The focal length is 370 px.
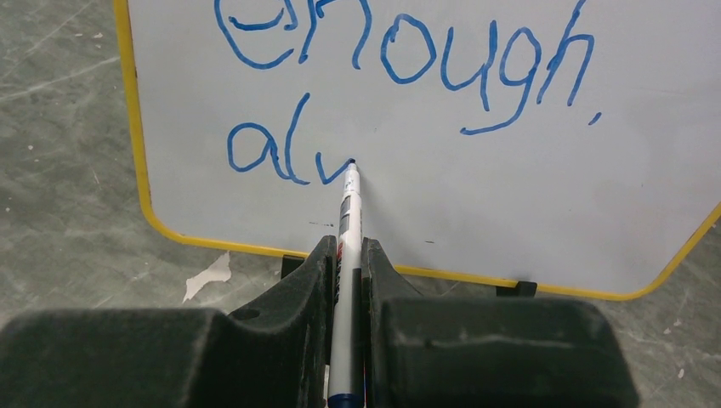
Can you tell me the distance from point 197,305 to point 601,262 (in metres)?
0.27

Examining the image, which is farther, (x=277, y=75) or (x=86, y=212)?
(x=86, y=212)

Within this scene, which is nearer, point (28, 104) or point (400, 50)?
point (400, 50)

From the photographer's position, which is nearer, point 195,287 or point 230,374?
point 230,374

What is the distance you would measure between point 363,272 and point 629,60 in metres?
0.17

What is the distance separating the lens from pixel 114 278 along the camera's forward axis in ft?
0.76

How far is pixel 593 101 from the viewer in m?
0.19

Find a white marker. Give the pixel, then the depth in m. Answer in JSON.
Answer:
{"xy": [349, 212], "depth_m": 0.163}

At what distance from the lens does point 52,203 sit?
24.0cm

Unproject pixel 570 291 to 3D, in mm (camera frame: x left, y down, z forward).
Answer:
(-144, 63, 260)

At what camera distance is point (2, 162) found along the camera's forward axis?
0.24m

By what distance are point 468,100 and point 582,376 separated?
174 millimetres

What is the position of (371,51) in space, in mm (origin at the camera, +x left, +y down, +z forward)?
(-2, -72, 175)

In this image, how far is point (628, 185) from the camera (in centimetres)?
21.7

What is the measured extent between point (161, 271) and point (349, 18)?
19.4 centimetres

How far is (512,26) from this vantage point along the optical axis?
0.559 ft

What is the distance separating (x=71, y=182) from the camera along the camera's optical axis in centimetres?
24.6

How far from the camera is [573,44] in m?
0.17
